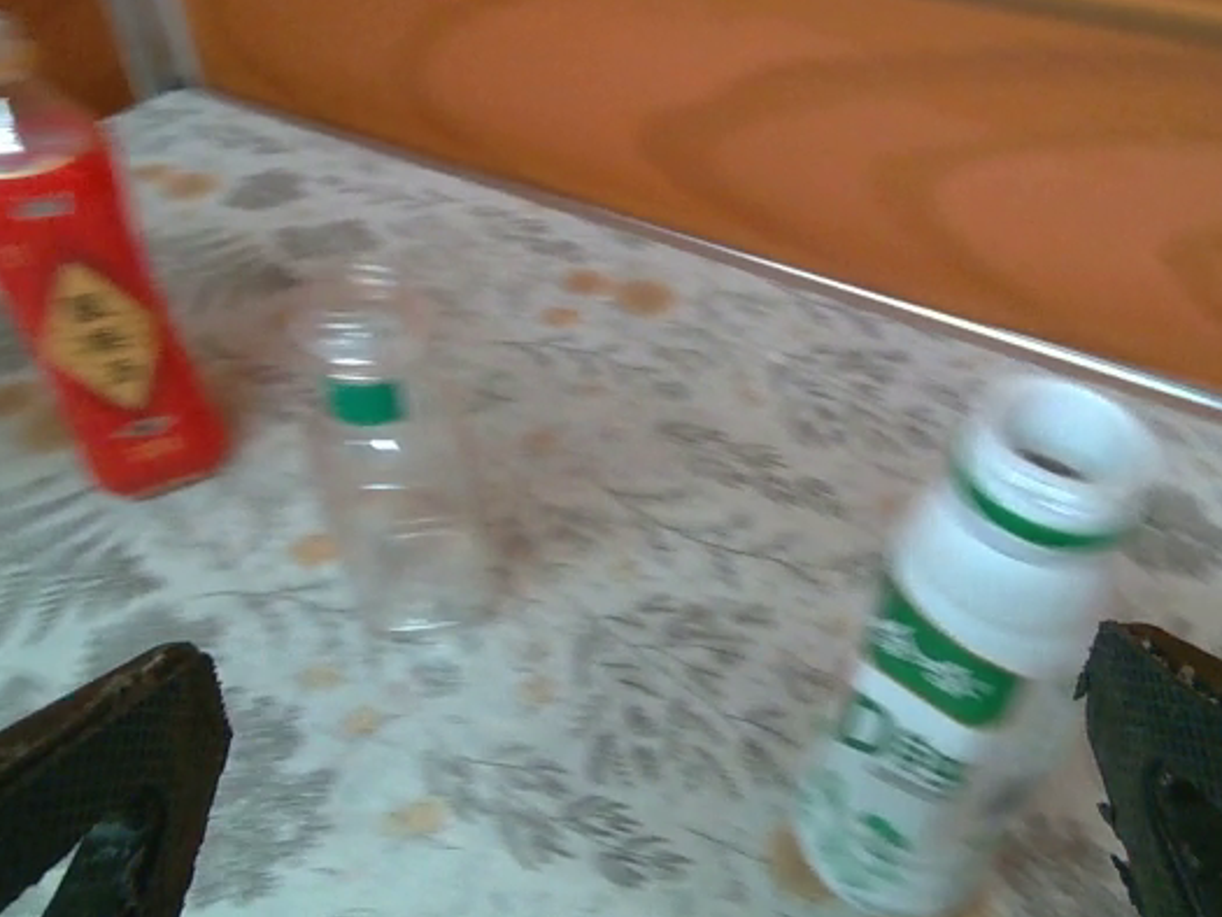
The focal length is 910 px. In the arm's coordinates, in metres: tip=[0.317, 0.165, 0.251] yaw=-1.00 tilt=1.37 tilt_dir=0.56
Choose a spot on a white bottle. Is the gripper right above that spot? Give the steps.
White bottle: pixel (962, 715)
Going straight down, the gripper lands: below the picture
Offset right in the picture ≈ 0.079 m
Offset up in the picture ≈ 0.063 m
Picture right, in the arm's axes = (cos(yaw), sin(yaw)) = (cos(-1.00), sin(-1.00)) = (0.540, -0.841)
Picture up, in the arm's axes = (-sin(yaw), cos(yaw)) = (0.841, 0.540)
Move = offset right · picture right + offset up · picture up = 0.079 · (0.540, -0.841) + 0.063 · (0.841, 0.540) = (0.096, -0.032) m
New position = tip + move = (0.317, 0.165) + (0.096, -0.032) = (0.413, 0.133) m
Distance to move = √(0.096² + (-0.032)²) = 0.101 m
Lined up (within 0.02 m)? 0.101 ≥ 0.02, so no
